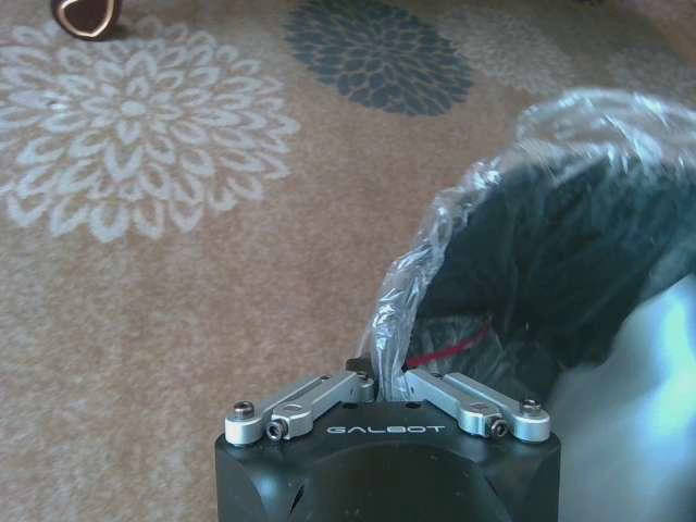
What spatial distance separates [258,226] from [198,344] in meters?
0.165

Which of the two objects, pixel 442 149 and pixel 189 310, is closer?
pixel 189 310

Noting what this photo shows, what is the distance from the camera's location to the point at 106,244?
0.469 meters

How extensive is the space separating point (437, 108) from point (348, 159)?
23.9 centimetres

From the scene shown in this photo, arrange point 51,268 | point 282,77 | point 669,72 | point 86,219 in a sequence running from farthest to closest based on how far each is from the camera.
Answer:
point 669,72 → point 282,77 → point 86,219 → point 51,268

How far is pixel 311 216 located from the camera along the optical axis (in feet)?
1.844

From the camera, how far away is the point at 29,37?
0.601 m

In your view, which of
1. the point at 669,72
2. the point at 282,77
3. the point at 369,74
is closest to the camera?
the point at 282,77

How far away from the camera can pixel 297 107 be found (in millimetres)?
670

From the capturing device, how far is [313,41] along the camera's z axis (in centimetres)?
77.5

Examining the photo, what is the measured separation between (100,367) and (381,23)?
0.815 metres

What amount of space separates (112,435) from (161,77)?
0.502 m

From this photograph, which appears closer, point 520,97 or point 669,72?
point 520,97

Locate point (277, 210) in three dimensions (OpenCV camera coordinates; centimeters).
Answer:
(-9.3, -7.4, 55.3)

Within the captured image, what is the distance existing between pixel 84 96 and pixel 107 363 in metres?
0.384

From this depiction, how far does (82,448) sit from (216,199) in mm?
303

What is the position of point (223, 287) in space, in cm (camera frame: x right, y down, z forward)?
(-14.1, 2.2, 47.8)

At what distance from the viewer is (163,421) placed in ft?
1.286

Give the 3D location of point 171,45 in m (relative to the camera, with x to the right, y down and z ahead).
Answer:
(-0.283, -0.352, 0.671)

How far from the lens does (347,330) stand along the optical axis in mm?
489

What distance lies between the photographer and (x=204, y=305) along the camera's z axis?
46.1cm

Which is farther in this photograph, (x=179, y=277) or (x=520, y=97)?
(x=520, y=97)

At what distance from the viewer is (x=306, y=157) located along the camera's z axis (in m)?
0.616
